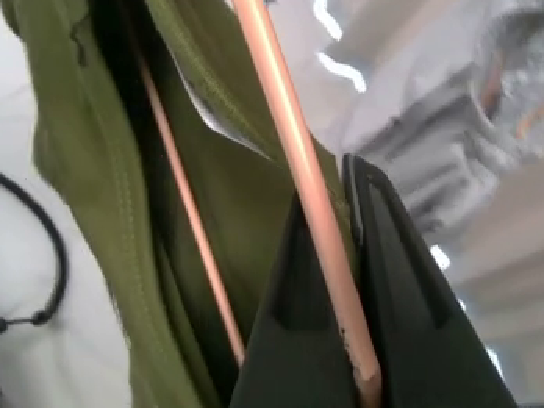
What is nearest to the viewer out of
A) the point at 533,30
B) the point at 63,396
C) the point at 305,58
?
the point at 533,30

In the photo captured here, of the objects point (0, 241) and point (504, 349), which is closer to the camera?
point (0, 241)

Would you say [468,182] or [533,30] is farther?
[533,30]

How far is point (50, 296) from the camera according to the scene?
1.11 m

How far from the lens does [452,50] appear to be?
1.961 ft

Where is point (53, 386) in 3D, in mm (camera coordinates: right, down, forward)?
(-439, 370, 1052)

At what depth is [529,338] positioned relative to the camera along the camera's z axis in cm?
132.3

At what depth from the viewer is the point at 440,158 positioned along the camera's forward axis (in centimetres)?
43.1

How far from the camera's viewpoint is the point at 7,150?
118.6 cm

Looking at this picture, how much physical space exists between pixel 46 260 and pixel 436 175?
0.97 metres

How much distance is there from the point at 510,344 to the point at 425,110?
111.1cm

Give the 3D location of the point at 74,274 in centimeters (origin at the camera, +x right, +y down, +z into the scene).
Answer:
(-43.6, 15.5, 114.7)

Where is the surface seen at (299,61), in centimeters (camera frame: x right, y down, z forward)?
(9.3, -46.9, 164.4)

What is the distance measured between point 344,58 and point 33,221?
1.09 m

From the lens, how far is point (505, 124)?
41.6 cm

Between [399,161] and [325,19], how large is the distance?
1.40m

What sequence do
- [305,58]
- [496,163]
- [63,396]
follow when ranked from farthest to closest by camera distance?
[305,58], [63,396], [496,163]

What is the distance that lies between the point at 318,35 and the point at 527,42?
1346 mm

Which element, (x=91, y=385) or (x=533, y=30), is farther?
(x=91, y=385)

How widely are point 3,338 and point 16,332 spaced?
24mm

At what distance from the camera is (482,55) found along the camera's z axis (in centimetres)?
45.5

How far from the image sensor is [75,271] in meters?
1.15

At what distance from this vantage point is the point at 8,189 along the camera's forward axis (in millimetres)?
1156
